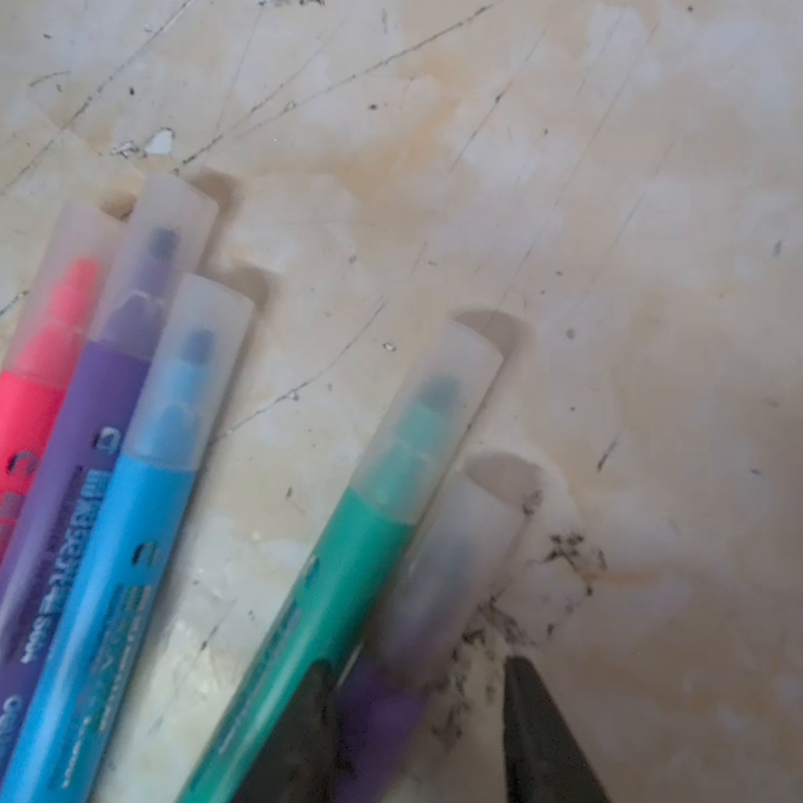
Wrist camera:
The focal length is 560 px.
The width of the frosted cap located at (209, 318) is 1.5 centimetres.
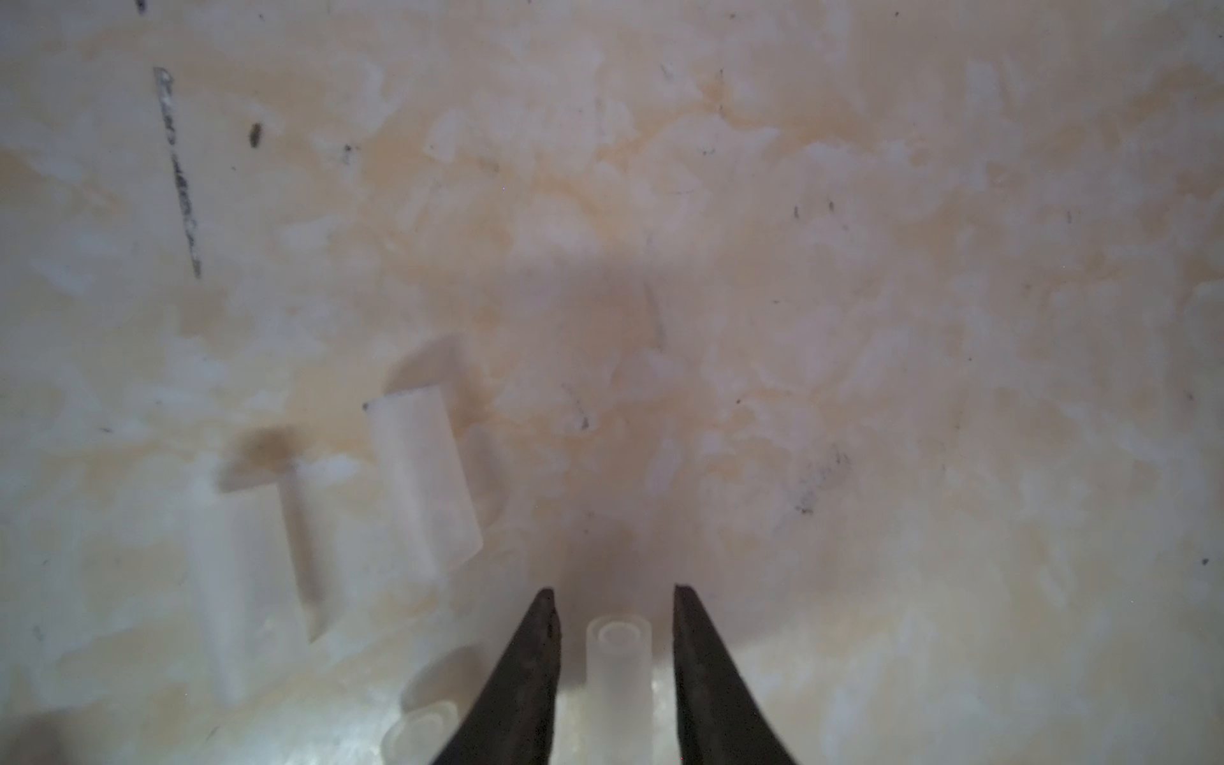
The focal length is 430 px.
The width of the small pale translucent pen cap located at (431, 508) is 1.8 centimetres.
